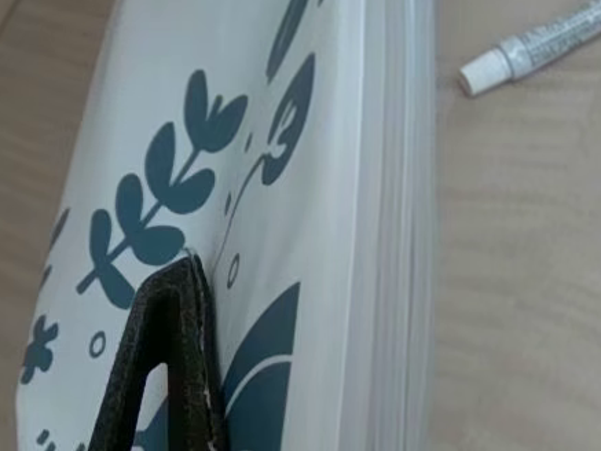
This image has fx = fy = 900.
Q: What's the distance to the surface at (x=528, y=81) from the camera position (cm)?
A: 29.6
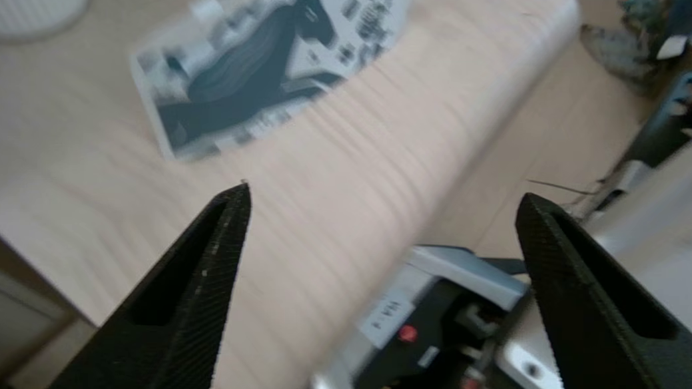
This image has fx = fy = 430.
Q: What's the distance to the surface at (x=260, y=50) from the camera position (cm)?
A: 23.9
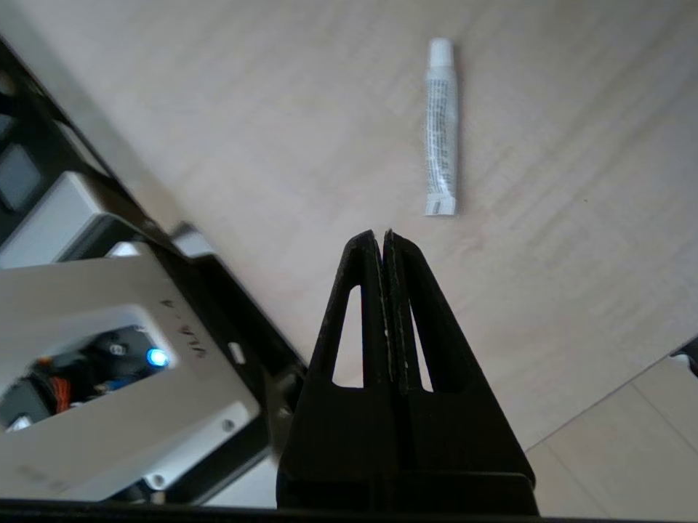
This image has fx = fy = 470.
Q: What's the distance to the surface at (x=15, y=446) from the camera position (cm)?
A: 23.5
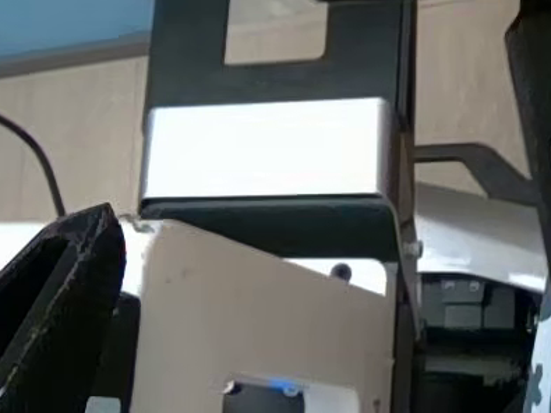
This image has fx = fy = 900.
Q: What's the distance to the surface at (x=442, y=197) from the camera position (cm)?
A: 95.2
